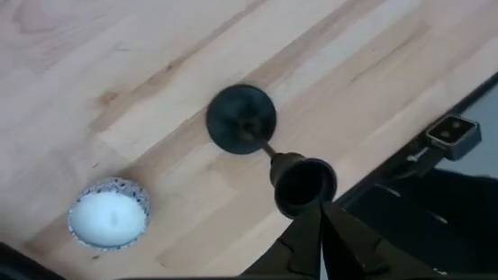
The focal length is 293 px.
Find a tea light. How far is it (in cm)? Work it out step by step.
Location: (109, 213)
Opposite edges: (85, 189), (136, 240)
Size in pixels = √((136 - 85)² + (240 - 189)²) = 72 px
Physical size ≈ 6.1 cm
Depth = focal length · physical size / size in pixels = 293 · 6.1 / 72 = 24.8 cm
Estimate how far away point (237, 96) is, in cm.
27.4
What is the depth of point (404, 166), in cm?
36.8
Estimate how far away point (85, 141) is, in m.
0.251
